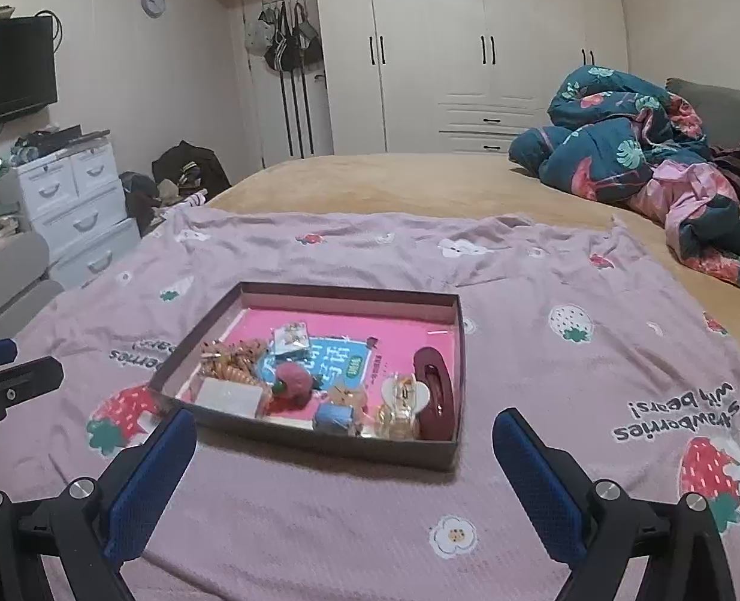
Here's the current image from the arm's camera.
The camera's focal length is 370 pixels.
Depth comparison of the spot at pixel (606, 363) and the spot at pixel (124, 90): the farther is the spot at pixel (124, 90).
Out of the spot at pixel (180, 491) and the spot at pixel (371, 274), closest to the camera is the spot at pixel (180, 491).
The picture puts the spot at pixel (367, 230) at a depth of 715 millimetres.
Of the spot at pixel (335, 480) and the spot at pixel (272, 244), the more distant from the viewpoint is the spot at pixel (272, 244).
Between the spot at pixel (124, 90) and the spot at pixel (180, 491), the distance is 2383 millimetres.
